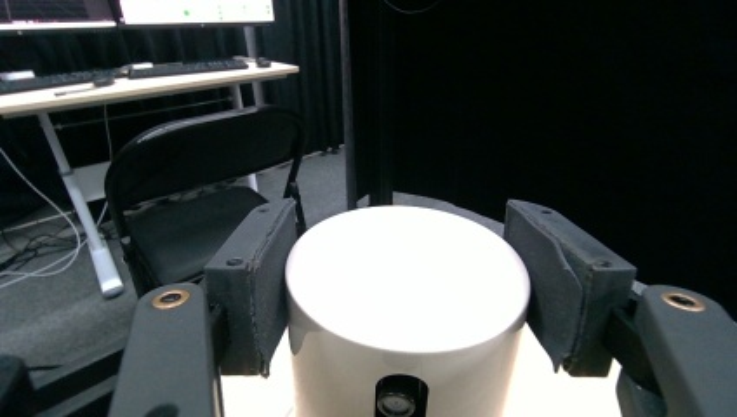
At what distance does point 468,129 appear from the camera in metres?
1.30

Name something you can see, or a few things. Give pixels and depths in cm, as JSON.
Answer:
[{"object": "white cylinder", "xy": [405, 294], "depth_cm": 6.8}]

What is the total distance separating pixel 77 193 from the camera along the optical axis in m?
1.51

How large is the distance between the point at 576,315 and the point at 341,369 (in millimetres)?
44

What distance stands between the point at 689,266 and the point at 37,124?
2.28m

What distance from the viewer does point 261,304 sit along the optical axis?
2.88 inches

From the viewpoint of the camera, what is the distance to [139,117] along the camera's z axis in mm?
1683

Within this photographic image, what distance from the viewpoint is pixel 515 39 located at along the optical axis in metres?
1.09

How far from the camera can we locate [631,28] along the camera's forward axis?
879 millimetres

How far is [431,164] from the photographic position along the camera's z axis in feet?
4.84

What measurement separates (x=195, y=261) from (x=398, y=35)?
3.479ft

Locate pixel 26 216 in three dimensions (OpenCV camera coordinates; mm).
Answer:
(-1522, 34, 1667)

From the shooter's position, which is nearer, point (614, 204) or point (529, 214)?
point (529, 214)

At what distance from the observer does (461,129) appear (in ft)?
4.32

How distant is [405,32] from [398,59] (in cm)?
10.3

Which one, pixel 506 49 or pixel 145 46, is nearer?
pixel 506 49

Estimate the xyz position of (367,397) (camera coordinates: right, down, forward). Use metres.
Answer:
(0.000, 0.031, 0.062)

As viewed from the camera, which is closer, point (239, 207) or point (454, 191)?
point (239, 207)
